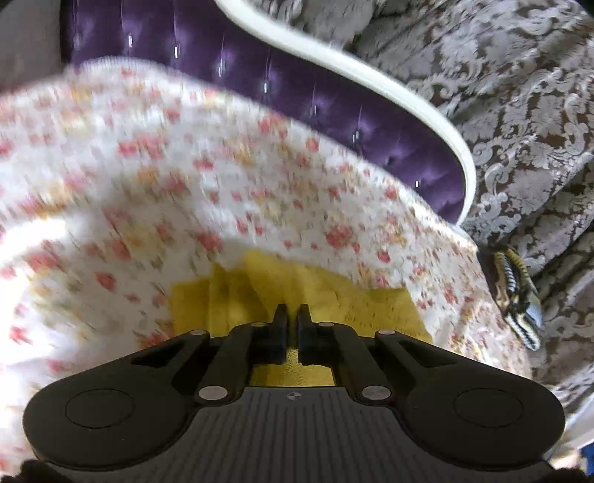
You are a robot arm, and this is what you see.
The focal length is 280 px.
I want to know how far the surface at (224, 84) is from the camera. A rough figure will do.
The surface at (224, 84) sits about 42 cm away.
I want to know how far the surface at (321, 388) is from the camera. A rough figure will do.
The surface at (321, 388) sits about 6 cm away.
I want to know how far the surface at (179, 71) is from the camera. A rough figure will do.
The surface at (179, 71) sits about 39 cm away.
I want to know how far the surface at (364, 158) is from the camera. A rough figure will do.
The surface at (364, 158) sits about 51 cm away.
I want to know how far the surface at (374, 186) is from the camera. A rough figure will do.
The surface at (374, 186) sits about 47 cm away.
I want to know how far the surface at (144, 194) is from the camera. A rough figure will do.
The surface at (144, 194) sits about 21 cm away.
